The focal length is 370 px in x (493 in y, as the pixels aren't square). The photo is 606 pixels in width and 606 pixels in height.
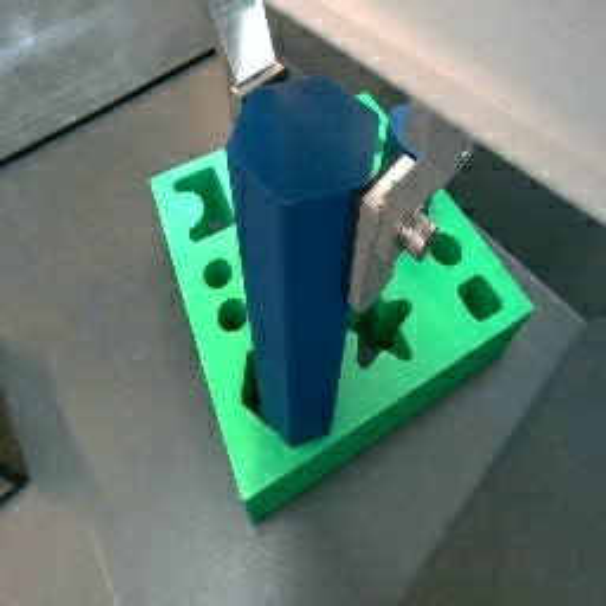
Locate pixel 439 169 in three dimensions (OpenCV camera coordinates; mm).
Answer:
(38, -27, 97)

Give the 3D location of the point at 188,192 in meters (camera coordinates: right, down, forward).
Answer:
(-0.094, -0.072, 0.321)

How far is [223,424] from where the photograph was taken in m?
0.231

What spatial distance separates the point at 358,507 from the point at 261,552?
0.229 feet

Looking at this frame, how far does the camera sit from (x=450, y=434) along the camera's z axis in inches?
10.97

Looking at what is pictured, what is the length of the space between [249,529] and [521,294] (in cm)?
23.5

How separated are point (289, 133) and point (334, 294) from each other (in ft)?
0.155

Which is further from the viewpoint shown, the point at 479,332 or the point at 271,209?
the point at 479,332

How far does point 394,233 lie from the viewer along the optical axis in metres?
0.112

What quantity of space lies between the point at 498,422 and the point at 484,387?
2.3 centimetres

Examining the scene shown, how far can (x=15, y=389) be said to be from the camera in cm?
29.6

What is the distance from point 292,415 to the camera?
0.627ft

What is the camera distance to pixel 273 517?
254mm

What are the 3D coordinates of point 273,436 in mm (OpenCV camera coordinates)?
(-14, 62, 228)

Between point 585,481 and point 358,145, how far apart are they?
0.218 metres

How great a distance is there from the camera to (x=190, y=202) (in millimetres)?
315

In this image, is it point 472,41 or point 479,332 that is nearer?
point 472,41

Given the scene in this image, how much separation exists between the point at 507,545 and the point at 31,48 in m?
0.572

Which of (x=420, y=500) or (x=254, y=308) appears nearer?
(x=254, y=308)

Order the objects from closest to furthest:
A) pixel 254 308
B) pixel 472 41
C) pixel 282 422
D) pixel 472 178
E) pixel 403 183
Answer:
1. pixel 472 41
2. pixel 403 183
3. pixel 254 308
4. pixel 282 422
5. pixel 472 178

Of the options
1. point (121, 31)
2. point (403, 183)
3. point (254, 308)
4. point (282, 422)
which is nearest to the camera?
point (403, 183)

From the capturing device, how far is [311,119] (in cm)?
12.4

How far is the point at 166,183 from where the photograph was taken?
1.068 feet
